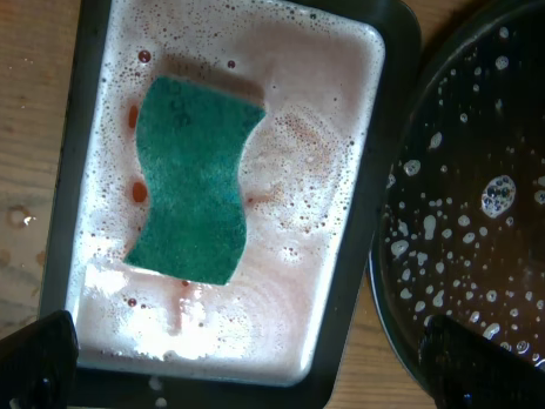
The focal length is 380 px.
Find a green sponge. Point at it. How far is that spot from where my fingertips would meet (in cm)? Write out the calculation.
Where the fingertips would meet: pixel (245, 333), depth ≈ 9.5 cm
Green sponge: pixel (195, 122), depth ≈ 22.2 cm
Forward = object depth − fingertip depth = 22.2 − 9.5 = 12.7 cm
Right of the fingertips ≈ -3.0 cm
Down from the fingertips ≈ -7.8 cm
Straight-line distance = √(forward² + right² + down²) = √(12.7² + (-3.0)² + (-7.8)²) = 15.2 cm
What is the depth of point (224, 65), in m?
0.24
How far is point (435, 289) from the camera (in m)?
0.29
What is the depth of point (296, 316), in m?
0.27
